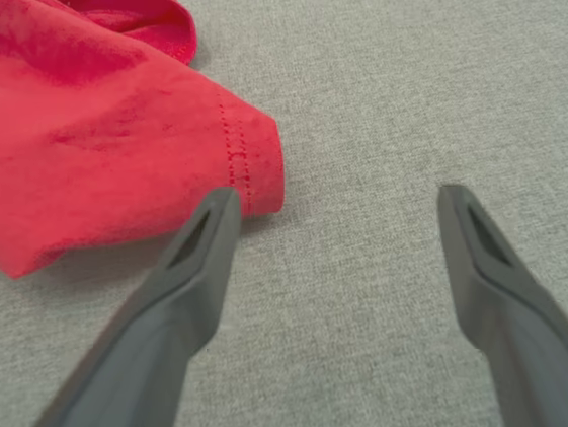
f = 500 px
Camera-to-point at (x=39, y=187) range?
A. 161 mm
B. 269 mm
C. 449 mm
D. 96 mm

A.

What's the spatial distance between the point at (x=39, y=187) and the point at (x=503, y=208)?
A. 105 mm
B. 71 mm
C. 48 mm
D. 154 mm

D.

Estimate how far from the lens the point at (x=219, y=23) is.
A. 271 mm
B. 83 mm
C. 150 mm
D. 489 mm

A.

What's the camera depth reading for the point at (x=503, y=208)?
A. 171 mm
B. 374 mm

A.

